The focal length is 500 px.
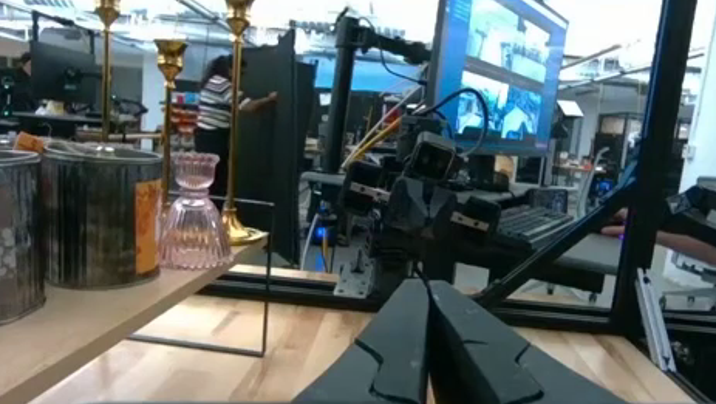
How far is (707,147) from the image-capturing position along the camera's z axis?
3143 millimetres

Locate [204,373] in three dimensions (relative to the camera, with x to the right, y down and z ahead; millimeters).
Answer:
(-148, 167, 489)

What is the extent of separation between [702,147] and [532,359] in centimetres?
383.6

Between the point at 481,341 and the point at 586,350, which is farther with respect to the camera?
the point at 586,350

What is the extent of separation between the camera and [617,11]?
12.731 feet

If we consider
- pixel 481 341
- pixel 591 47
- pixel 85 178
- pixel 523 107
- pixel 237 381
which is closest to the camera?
pixel 481 341

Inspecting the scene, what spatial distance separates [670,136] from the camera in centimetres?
65.3

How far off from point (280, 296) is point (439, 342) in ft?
2.039

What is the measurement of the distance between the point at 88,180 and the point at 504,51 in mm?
1053

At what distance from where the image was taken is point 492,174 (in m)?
1.166

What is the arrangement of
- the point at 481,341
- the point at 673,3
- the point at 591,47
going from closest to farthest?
1. the point at 481,341
2. the point at 673,3
3. the point at 591,47

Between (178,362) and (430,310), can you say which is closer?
(430,310)

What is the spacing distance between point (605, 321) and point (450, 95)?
1.730 ft

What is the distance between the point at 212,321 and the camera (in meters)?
0.602

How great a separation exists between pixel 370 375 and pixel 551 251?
690 mm

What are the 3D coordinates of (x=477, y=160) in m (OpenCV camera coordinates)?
(0.273, -0.095, 1.136)

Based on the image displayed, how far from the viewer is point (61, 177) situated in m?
0.334

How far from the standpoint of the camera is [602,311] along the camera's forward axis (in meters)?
0.693

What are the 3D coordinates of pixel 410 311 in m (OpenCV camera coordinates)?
(0.009, 0.019, 0.087)

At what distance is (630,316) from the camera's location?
660 millimetres

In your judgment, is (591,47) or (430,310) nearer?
(430,310)

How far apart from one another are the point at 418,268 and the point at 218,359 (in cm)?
31.9

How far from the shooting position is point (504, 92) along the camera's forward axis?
120.2 cm
